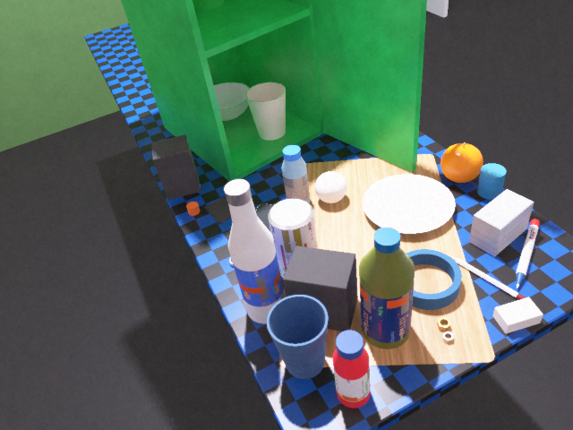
[request] How much distance separates the camera from the bottle at (386, 291)? Round it.
[reply] 57 centimeters
[request] Looking at this photo, is the pencil at (489, 279) farther from the camera than the cup at (269, 110)? Answer yes or no.
[reply] No
[request] Compare the surface at (261, 71) with the surface at (164, 211): which one is closer to the camera?
[reply] The surface at (261, 71)
[request] Tell me the distance between the camera and the surface at (15, 46). Round it.
[reply] 250 centimeters
